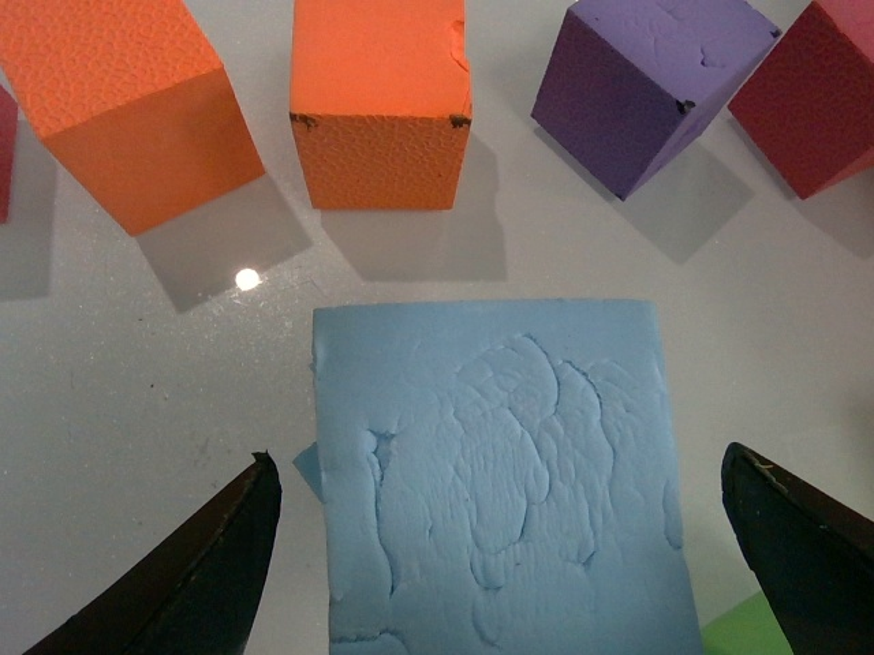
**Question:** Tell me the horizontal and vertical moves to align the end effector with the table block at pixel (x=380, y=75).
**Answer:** 2.7 cm to the left; 5.4 cm up

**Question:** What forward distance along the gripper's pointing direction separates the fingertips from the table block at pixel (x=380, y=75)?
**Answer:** 12.0 cm

